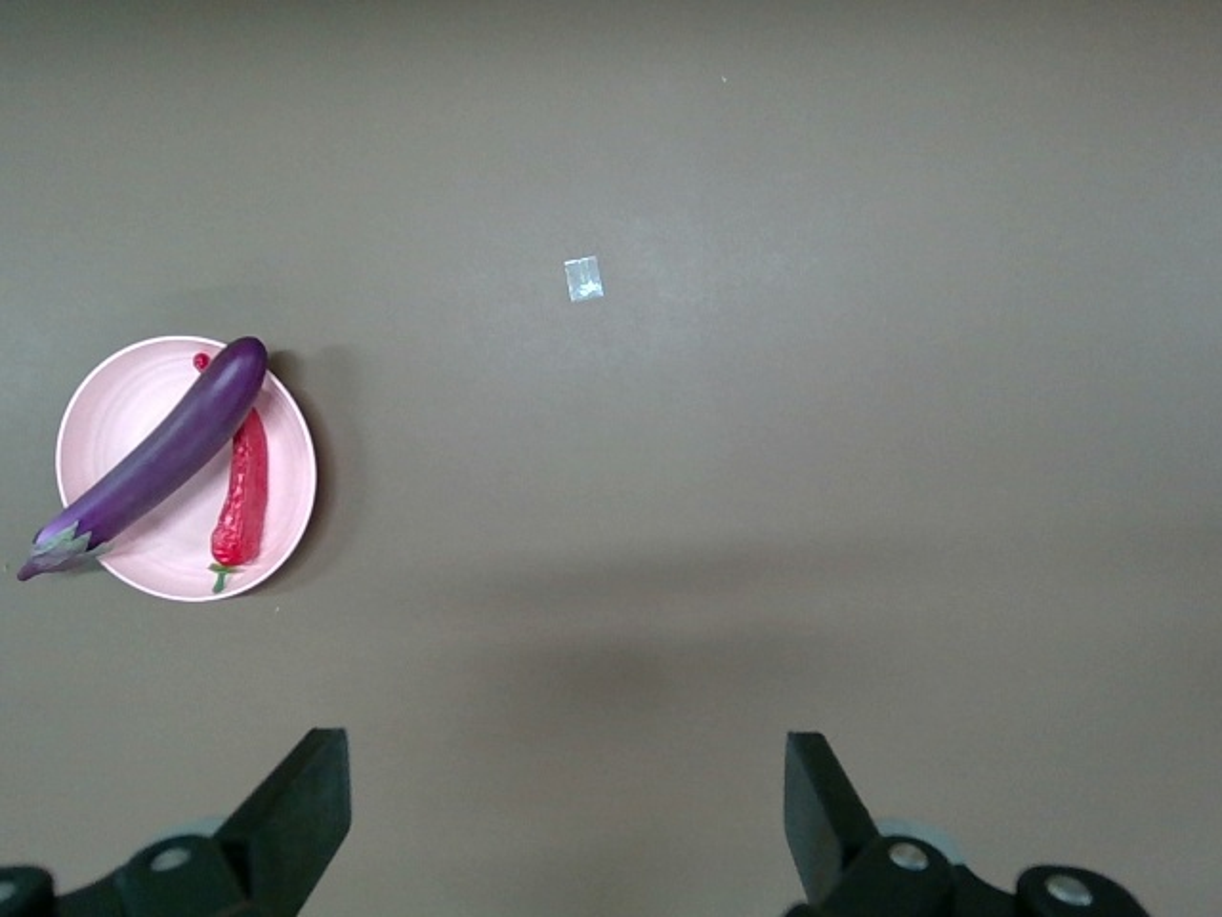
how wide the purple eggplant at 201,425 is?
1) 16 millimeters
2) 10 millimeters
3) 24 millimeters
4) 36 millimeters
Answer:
4)
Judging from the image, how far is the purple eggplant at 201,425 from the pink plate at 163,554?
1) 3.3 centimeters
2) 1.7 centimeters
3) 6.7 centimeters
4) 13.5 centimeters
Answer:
4)
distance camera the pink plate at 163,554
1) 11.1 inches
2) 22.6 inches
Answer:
2)
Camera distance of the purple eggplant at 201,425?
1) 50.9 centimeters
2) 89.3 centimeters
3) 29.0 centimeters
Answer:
1)
